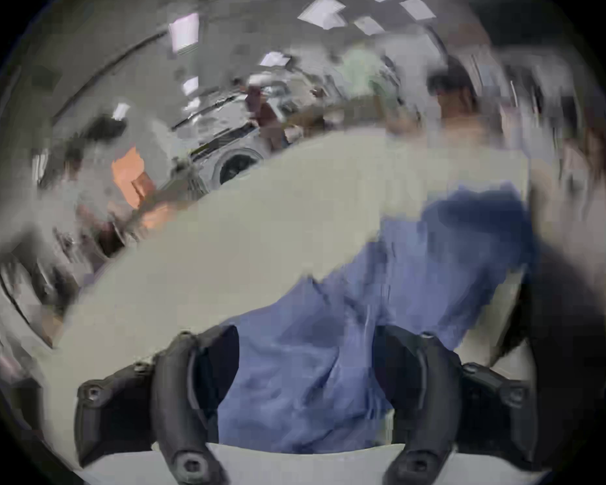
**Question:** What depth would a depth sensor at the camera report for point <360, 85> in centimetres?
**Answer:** 361.2 cm, roughly.

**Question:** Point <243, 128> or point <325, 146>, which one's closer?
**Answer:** Point <325, 146>, I think.

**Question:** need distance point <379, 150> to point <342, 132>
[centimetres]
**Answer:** Approximately 66.0 cm.

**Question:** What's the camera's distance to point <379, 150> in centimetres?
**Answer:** About 57.4 cm from the camera.

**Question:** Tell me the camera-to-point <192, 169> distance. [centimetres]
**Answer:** Its depth is about 119.1 cm.

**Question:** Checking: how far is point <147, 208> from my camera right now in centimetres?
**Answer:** The depth is 116.9 cm.

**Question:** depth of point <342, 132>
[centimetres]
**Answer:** The camera is 109.1 cm from point <342, 132>.

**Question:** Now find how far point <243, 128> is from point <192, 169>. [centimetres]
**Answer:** It's about 50.9 cm.

